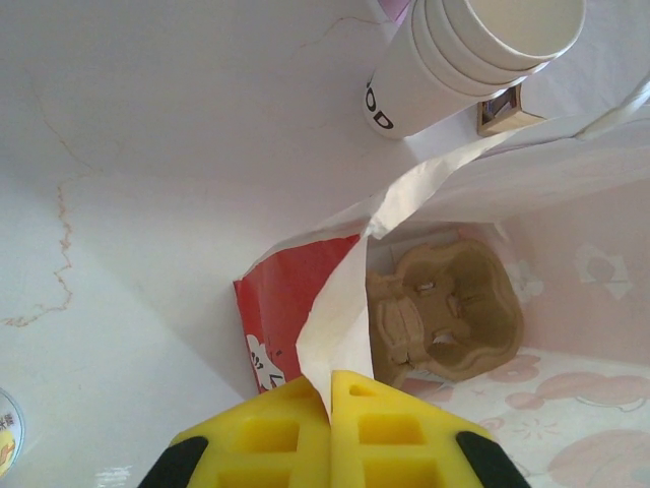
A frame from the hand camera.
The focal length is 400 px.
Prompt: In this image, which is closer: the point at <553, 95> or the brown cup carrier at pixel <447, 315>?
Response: The brown cup carrier at pixel <447, 315>.

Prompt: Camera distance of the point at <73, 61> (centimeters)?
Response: Approx. 28.8 cm.

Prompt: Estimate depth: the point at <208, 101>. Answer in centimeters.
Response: Approx. 31.5 cm.

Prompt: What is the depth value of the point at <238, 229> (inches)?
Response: Approx. 12.2 in.

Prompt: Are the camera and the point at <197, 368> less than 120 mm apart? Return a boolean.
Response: False

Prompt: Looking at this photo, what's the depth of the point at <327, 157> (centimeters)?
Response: Approx. 33.9 cm.

